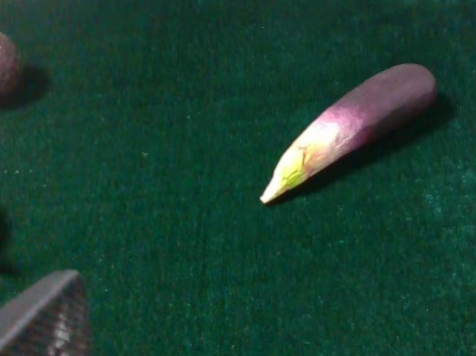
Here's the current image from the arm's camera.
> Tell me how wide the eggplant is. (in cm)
about 3.9 cm
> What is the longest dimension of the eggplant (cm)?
about 15.0 cm
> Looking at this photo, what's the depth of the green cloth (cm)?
about 43.6 cm
